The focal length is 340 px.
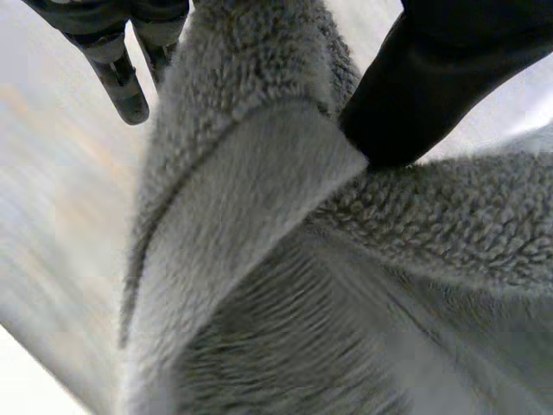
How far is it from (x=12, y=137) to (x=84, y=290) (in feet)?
0.844

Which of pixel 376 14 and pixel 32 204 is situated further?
pixel 376 14

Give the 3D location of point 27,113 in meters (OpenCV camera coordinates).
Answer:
(-0.384, -0.149, 0.516)

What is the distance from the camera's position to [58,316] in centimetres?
51.5

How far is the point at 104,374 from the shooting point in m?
0.524

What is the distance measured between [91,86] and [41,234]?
0.245 meters

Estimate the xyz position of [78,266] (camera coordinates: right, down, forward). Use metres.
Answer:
(-0.309, 0.088, 0.523)

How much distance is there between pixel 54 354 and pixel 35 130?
1.129ft

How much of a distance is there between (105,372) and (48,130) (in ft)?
1.269

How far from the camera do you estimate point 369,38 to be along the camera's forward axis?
0.635m

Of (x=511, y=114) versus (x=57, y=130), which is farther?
(x=511, y=114)

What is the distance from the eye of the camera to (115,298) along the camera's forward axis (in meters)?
0.531

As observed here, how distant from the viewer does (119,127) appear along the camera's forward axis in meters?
0.542

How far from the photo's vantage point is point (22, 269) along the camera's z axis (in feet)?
1.674

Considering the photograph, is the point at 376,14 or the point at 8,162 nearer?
the point at 8,162

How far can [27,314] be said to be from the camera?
50.8cm

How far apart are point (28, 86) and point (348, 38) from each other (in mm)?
544

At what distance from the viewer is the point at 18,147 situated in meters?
0.512

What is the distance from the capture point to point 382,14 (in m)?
0.642

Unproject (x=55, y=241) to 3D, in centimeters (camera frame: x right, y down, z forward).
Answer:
(-34.2, 4.8, 52.0)

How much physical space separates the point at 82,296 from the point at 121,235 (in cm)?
10.9
